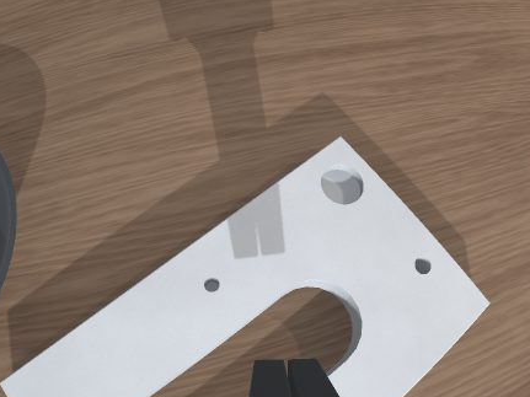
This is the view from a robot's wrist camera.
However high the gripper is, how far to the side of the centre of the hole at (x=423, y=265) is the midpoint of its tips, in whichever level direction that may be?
approx. 3.0 inches

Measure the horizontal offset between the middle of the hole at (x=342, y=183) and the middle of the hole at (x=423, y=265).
approx. 1.9 inches

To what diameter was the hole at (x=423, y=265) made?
approx. 0.3 inches

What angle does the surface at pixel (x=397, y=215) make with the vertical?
approx. 90°

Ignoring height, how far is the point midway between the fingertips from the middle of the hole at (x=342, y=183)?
approx. 3.4 inches

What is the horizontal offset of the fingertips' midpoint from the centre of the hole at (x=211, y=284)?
approx. 1.8 inches

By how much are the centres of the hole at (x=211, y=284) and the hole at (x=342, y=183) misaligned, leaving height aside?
approx. 2.7 inches

